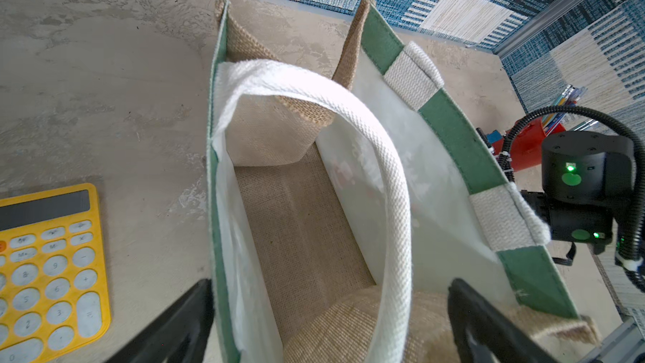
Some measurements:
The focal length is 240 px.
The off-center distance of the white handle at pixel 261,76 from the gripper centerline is 3 centimeters left.
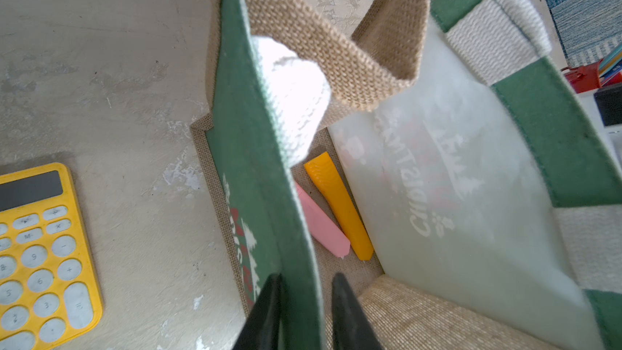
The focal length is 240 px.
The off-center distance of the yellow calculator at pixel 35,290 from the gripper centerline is 22 centimeters left.
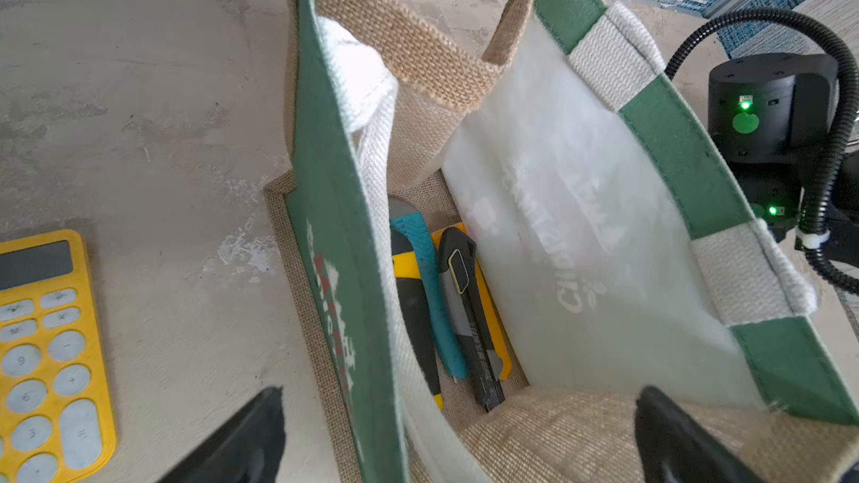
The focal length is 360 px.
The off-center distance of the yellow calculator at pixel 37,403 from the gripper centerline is 24 centimeters left.
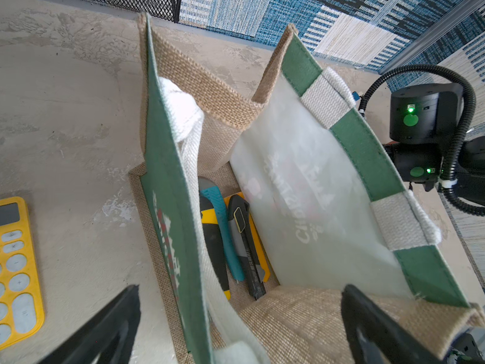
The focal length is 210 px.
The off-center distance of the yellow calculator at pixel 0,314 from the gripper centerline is 24 centimeters left.
